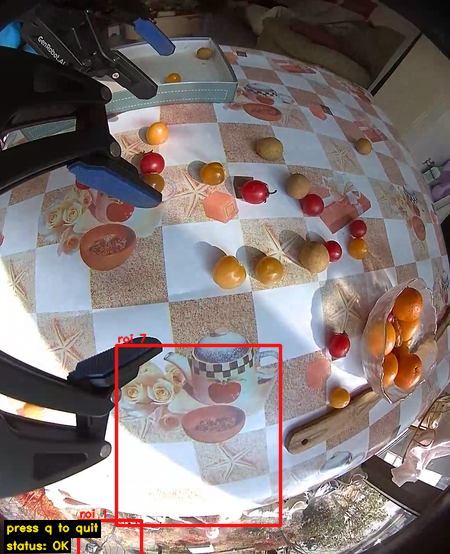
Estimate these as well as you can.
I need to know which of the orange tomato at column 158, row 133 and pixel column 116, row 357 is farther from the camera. That's the orange tomato at column 158, row 133.
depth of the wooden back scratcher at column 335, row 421 146mm from the camera.
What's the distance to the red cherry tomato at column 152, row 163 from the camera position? Approximately 162mm.
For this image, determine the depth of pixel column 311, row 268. It's roughly 164mm from the lens.
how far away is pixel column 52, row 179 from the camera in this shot Close to 168mm.
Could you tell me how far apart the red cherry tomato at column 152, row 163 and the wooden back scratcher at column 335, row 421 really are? My estimate is 298mm.
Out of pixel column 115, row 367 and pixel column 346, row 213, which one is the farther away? That would be pixel column 346, row 213.
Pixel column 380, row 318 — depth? Looks like 142mm.
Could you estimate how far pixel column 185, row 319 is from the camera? About 160mm from the camera.
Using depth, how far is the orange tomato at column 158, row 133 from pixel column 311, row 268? Estimated: 188mm.
